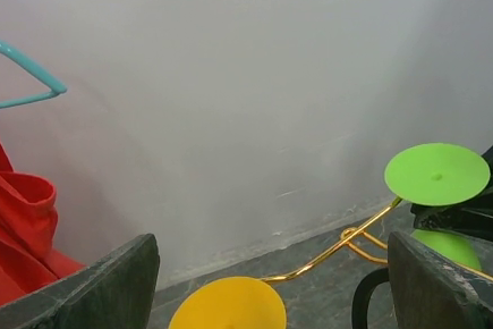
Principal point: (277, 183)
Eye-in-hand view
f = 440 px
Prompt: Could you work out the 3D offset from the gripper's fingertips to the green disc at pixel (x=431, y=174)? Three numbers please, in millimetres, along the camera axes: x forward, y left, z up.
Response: [178, -116, 27]

